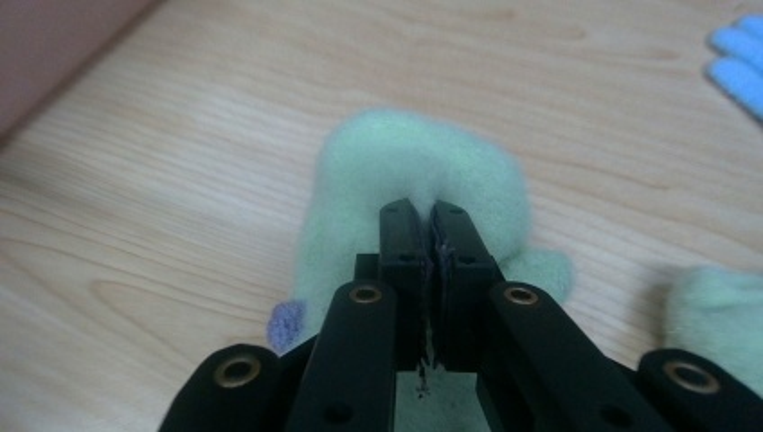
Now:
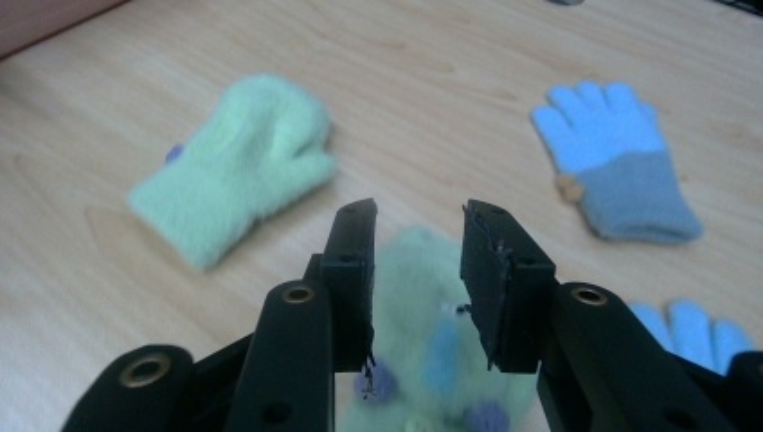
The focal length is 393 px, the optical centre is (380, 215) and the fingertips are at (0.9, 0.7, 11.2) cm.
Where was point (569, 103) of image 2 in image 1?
[753, 48]
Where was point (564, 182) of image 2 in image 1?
out of view
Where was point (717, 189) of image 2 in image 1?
out of view
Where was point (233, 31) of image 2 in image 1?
[295, 35]
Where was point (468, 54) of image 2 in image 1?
[592, 10]
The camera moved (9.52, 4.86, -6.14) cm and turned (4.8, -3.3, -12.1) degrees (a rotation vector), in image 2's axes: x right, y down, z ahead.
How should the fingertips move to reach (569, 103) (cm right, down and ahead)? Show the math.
Same point in image 1: (753, 48)
Lens distortion: small
Without the rotation = (753, 48) rotated by (-4.8, 3.3, 12.1) degrees = (814, 163)
Parallax in x = 814 - 569 = 245 px
Pixels from centre = 814 - 380 = 434 px
Depth = (focal length * move right - pixels from centre * move ahead) / parallax = (393 * 9.52 - 434 * (-6.14)) / 245 = (3741.36 - (-2664.76)) / 245 = 6406.12 / 245 = 26.1 cm
Right of the camera ≈ 12.7 cm
Down from the camera ≈ -7.5 cm
Offset = (right, down, depth) - fingertips = (12.7, -7.5, 26.1) - (0.9, 0.7, 11.2) = (11.8, -8.2, 14.9) cm
Is that point where the fingertips would close? no
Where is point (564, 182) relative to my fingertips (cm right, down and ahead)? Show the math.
Same point in image 1: out of view, so can't triangulate
Estimated depth ≈ 22.6 cm
Right of the camera = (x - centre x) * depth / focal length = (564 - 380) * 22.6 / 393 = 10.6 cm
Down from the camera = (y - centre y) * depth / focal length = (182 - 215) * 22.6 / 393 = -1.9 cm
Offset = (right, down, depth) - fingertips = (10.6, -1.9, 22.6) - (0.9, 0.7, 11.2) = (9.7, -2.6, 11.4) cm
Is that point where the fingertips would close? no
